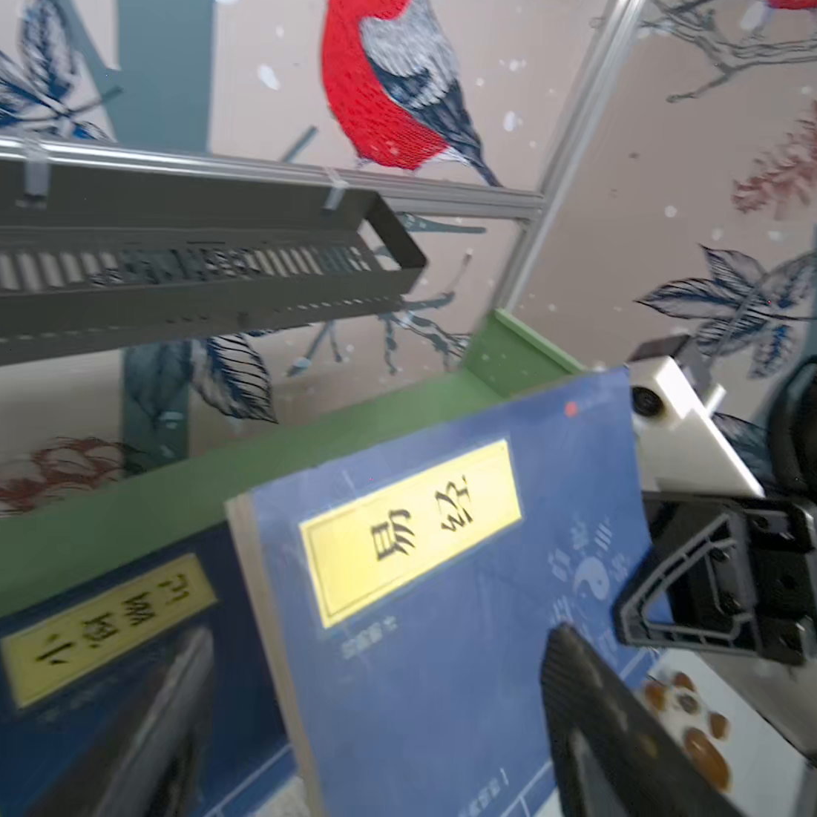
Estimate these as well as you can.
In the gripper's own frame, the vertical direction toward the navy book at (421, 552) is down.
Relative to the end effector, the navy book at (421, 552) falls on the right.
